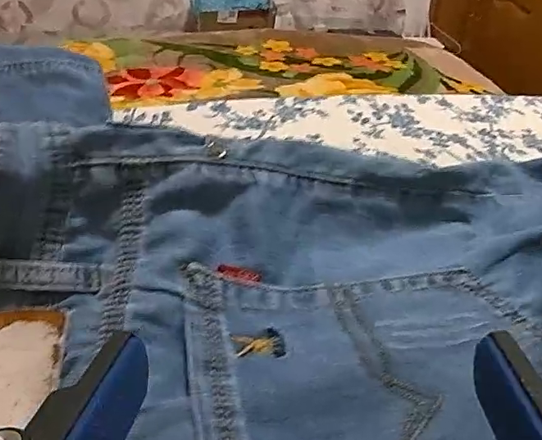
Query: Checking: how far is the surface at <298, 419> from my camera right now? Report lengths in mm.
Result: Approximately 177 mm.
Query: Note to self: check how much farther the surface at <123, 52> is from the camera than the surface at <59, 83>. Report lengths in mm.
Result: Approximately 912 mm.
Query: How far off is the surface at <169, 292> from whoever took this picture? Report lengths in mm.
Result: Approximately 206 mm.
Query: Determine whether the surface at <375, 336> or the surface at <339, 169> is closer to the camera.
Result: The surface at <375, 336>.
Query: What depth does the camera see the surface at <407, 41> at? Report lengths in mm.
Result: Approximately 1498 mm.
